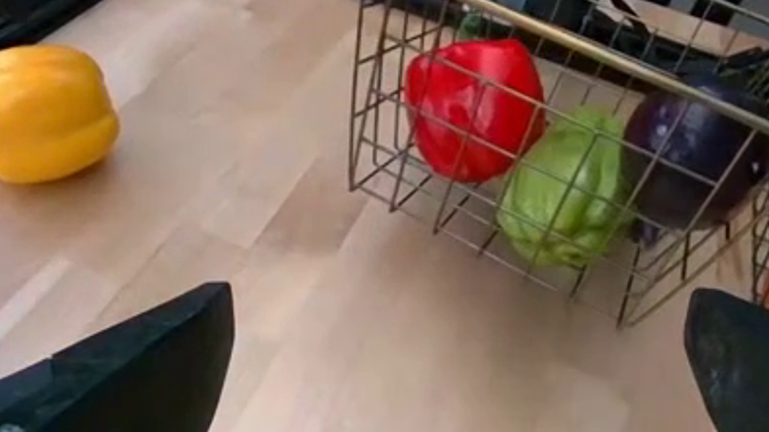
<question>In a Ken Burns effect going from the yellow pepper at (42, 118) to the red bell pepper at (477, 116), does the view drift right or left?</question>
<answer>right</answer>
<question>If you're looking at the yellow pepper at (42, 118) in the image and want to look at the red bell pepper at (477, 116) next, which way do you shift your gaze, right or left?</question>
<answer>right</answer>
<question>Would telling the robot to swing its gripper rightward in the camera frame send it toward it or away from it, with respect to the green pepper at (560, 195)?</question>
<answer>toward it</answer>
